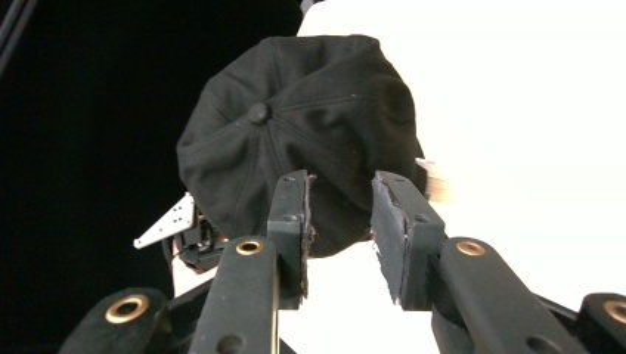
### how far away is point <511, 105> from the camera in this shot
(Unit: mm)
369 millimeters

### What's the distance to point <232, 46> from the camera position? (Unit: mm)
1196 millimeters

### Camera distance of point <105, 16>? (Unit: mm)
948 millimeters

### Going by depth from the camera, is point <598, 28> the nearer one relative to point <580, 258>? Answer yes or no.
no

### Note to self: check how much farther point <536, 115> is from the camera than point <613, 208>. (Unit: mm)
64 millimeters

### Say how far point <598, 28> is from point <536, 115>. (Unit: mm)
107 millimeters

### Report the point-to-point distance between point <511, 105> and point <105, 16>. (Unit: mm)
1099 millimeters

